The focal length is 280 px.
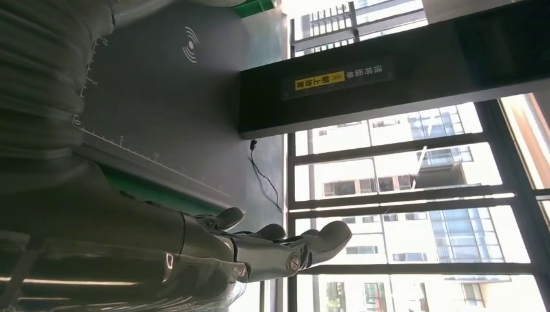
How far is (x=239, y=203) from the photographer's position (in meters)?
0.48
